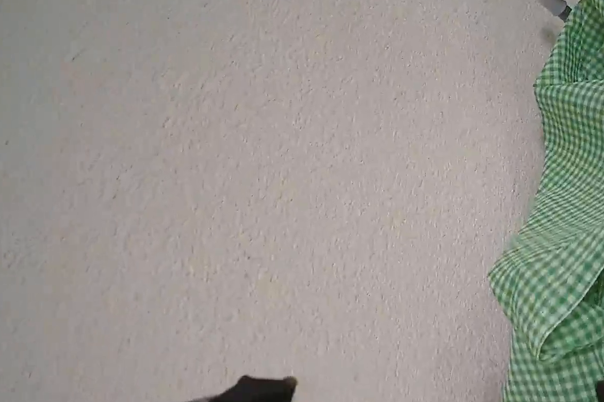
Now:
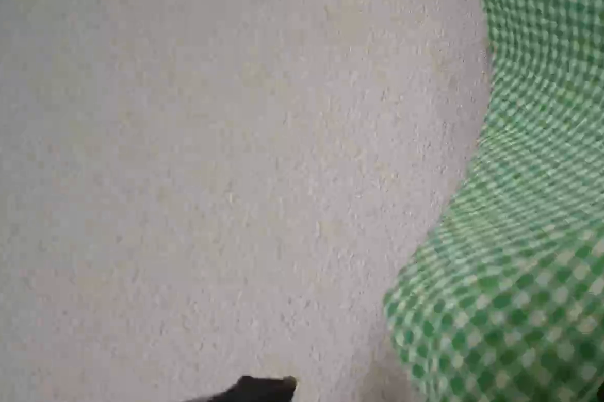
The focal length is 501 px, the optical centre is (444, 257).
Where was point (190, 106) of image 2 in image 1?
[370, 176]
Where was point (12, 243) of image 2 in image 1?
[280, 246]
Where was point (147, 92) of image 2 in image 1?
[348, 167]
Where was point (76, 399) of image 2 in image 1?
[309, 334]
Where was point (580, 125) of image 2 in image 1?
[594, 187]
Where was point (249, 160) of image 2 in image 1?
[401, 207]
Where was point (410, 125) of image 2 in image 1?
[492, 186]
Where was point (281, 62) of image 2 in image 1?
[417, 149]
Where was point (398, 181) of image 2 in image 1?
[484, 221]
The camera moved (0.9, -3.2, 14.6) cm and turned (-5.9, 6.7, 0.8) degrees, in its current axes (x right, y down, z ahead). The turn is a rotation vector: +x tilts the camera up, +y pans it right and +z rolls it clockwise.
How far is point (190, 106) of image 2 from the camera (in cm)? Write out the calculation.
Same point in image 1: (370, 176)
Lens distortion: too large to triangulate
Depth by eye ~ 19.4 cm
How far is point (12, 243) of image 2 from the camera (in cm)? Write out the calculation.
Same point in image 1: (280, 246)
Lens distortion: too large to triangulate
Depth by eye ~ 15.2 cm
